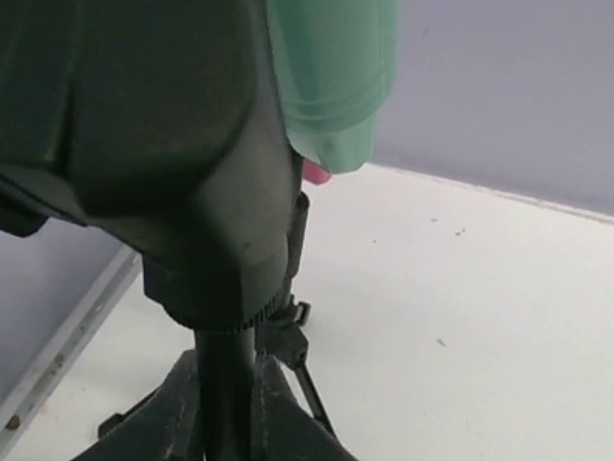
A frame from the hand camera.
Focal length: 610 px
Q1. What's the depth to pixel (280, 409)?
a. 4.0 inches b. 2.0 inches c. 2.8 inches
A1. a

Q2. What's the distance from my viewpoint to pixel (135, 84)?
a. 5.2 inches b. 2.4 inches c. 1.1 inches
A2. b

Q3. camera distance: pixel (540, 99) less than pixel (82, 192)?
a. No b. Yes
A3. a

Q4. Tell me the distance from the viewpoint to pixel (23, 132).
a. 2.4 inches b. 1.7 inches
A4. a

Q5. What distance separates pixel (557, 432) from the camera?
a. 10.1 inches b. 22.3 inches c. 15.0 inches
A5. c

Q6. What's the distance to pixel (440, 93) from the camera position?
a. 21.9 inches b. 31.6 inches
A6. a

